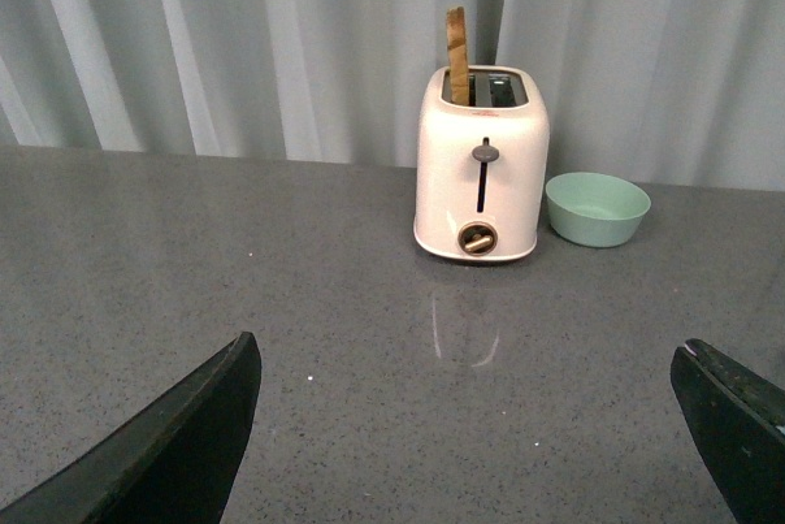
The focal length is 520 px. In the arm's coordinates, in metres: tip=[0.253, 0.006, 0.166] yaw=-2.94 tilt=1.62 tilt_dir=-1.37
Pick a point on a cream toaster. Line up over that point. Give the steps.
Cream toaster: at (481, 165)
Where the gripper would land: below the image
Offset right in the image ≈ 0.057 m
Offset up in the image ≈ 0.381 m
Image right, in the arm's axes = (cos(yaw), sin(yaw)) = (cos(-2.94), sin(-2.94)) = (-0.980, -0.200)
Image up, in the arm's axes = (-sin(yaw), cos(yaw)) = (0.200, -0.980)
Move = offset right × image right + offset up × image up = 0.057 × (-0.980, -0.200) + 0.381 × (0.200, -0.980) = (0.020, -0.385) m
Goal = tip + move = (0.253, 0.006) + (0.020, -0.385) = (0.273, -0.379) m
Distance to move = √(0.020² + (-0.385)²) = 0.386 m
Lined up before moving (within 0.02 m)? 0.386 ≥ 0.02, so no
